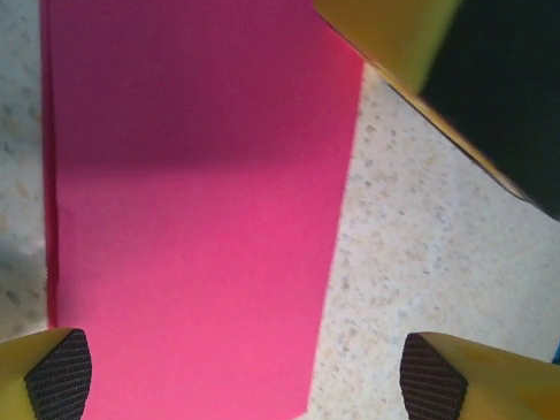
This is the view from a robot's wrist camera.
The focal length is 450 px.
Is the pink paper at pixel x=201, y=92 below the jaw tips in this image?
no
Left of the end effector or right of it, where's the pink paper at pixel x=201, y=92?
left
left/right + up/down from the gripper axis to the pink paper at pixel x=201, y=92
left: 1.1 centimetres, up: 4.4 centimetres
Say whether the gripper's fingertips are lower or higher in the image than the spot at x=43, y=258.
lower
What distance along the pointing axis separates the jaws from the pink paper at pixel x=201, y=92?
3.7 centimetres
